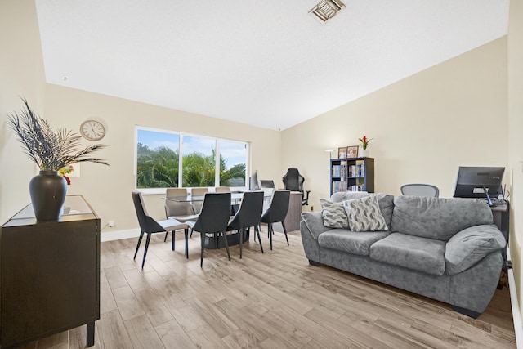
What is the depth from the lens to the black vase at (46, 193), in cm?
140.4
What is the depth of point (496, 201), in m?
2.644
